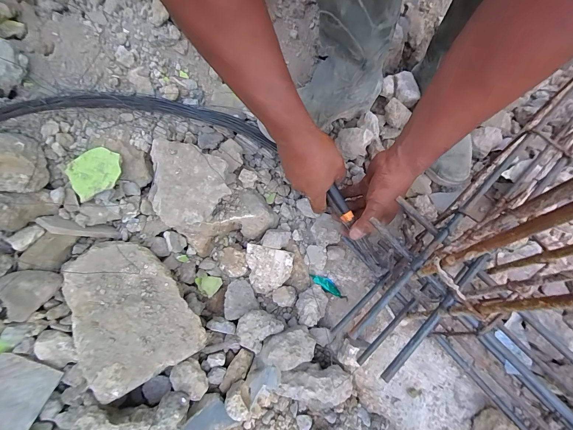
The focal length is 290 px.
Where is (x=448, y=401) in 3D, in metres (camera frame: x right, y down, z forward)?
(0.236, 0.271, 0.422)

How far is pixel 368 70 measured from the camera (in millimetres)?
482

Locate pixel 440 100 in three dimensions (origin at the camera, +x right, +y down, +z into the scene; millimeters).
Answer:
(180, -133, 338)

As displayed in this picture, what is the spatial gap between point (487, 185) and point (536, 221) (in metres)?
0.234

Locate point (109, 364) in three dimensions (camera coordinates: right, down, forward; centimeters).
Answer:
(-21.7, 18.3, 35.5)

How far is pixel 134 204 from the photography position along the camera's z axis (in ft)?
1.445

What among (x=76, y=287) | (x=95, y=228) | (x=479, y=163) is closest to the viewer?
(x=76, y=287)

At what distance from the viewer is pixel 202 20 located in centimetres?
25.2

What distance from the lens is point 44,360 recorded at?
383mm

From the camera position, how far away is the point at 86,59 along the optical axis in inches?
18.21

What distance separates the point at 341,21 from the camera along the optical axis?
16.81 inches

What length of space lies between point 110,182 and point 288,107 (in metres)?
0.283

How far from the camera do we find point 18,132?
0.396 m

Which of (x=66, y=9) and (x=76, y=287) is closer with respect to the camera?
(x=76, y=287)

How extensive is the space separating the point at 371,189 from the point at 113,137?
0.395 meters

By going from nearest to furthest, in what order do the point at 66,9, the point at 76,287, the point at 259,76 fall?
the point at 259,76, the point at 76,287, the point at 66,9

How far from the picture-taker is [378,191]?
0.408 meters

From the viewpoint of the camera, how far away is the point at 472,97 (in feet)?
1.017

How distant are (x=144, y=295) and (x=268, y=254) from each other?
0.192 m

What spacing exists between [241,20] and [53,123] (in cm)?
32.5

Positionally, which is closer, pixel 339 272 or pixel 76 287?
pixel 76 287

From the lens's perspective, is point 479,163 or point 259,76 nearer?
point 259,76

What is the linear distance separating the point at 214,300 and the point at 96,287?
0.168 m
